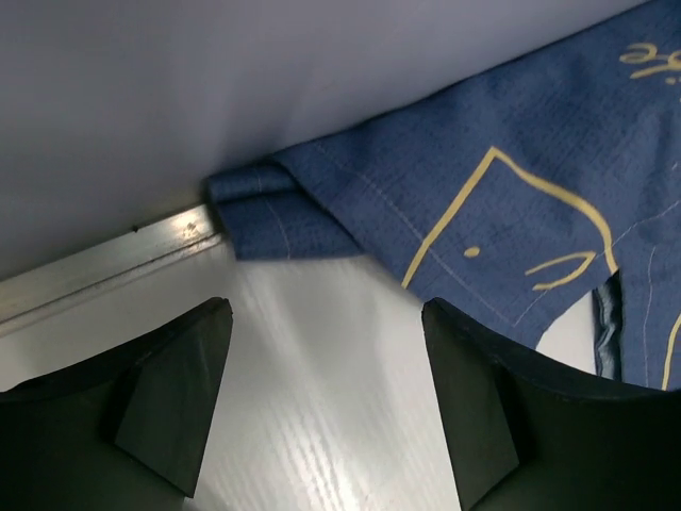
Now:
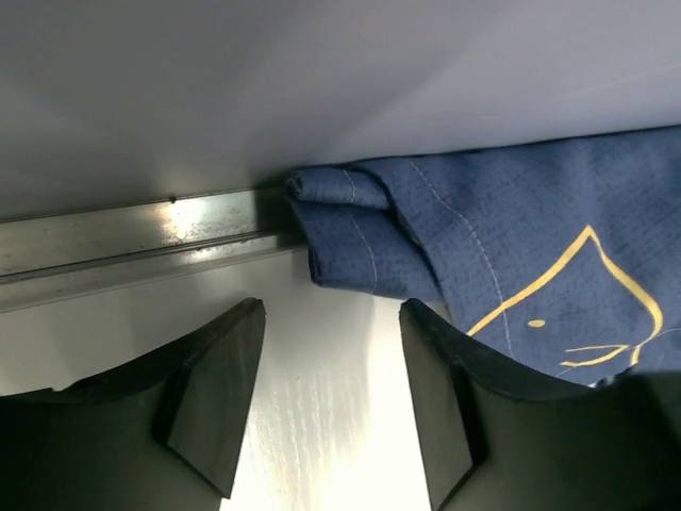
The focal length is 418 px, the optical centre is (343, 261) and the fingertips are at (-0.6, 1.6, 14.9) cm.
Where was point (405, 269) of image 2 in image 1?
[315, 230]
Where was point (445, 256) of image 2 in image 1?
[349, 211]
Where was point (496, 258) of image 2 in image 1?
[399, 200]
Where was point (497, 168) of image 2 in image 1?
[394, 124]
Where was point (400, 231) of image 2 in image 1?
[311, 202]
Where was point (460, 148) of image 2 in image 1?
[363, 118]
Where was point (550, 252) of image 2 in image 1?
[454, 181]
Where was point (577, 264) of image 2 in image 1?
[486, 185]
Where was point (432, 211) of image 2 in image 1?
[334, 177]
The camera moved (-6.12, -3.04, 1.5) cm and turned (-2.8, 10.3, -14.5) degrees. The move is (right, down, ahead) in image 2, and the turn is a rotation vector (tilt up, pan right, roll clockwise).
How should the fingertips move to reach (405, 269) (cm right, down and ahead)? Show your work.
In image 1: (315, 230)
Lens distortion: small
Without the rotation = (315, 230) rotated by (2.8, -10.3, 14.5) degrees = (250, 193)
Shift in x = 250 - 405 = -155 px
Pixels from centre = 250 - 343 = -93 px
Depth = (focal length * move right - pixels from centre * move ahead) / shift = (418 * (-6.12) - (-93) * 1.5) / (-155) = (-2558.16 - (-139.5)) / (-155) = -2418.66 / (-155) = 15.6 cm
Right of the camera = (x - centre x) * depth / focal length = (405 - 343) * 15.6 / 418 = 2.3 cm
Down from the camera = (y - centre y) * depth / focal length = (269 - 261) * 15.6 / 418 = 0.3 cm
From the fingertips = (right, down, depth) - fingertips = (2.3, 0.3, 15.6) - (-0.6, 1.6, 14.9) = (2.9, -1.3, 0.7) cm
Would closing now pinch that exact spot? maybe
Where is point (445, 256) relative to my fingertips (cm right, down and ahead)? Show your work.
In image 1: (349, 211)
Lens distortion: small
Without the rotation = (349, 211) rotated by (2.8, -10.3, 14.5) degrees = (289, 183)
Shift in x = 289 - 445 = -156 px
Pixels from centre = 289 - 343 = -54 px
Depth = (focal length * move right - pixels from centre * move ahead) / shift = (418 * (-6.12) - (-54) * 1.5) / (-156) = (-2558.16 - (-81)) / (-156) = -2477.16 / (-156) = 15.9 cm
Right of the camera = (x - centre x) * depth / focal length = (445 - 343) * 15.9 / 418 = 3.9 cm
Down from the camera = (y - centre y) * depth / focal length = (256 - 261) * 15.9 / 418 = -0.2 cm
From the fingertips = (right, down, depth) - fingertips = (3.9, -0.2, 15.9) - (-0.6, 1.6, 14.9) = (4.5, -1.8, 1.0) cm
Would closing now pinch that exact spot? no
